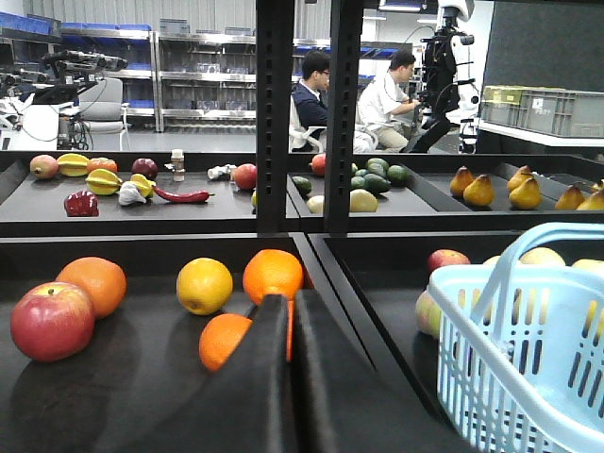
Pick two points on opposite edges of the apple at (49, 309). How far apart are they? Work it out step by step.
True span ≈ 9.6 cm
Edge pixels: (43, 283), (61, 357)
Apparent span = √((61 - 43)² + (357 - 283)²) = 76 px
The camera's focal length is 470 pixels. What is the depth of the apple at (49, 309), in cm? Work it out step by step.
Depth = focal length × true span / apparent span = 470 × 9.6 / 76 = 59.4 cm
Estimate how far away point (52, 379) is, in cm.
55.2
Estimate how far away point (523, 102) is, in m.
2.55
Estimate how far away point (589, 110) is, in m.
2.27
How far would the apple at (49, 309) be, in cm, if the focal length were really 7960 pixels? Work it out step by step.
Depth = focal length × true span / apparent span = 7960 × 9.6 / 76 = 1005.5 cm
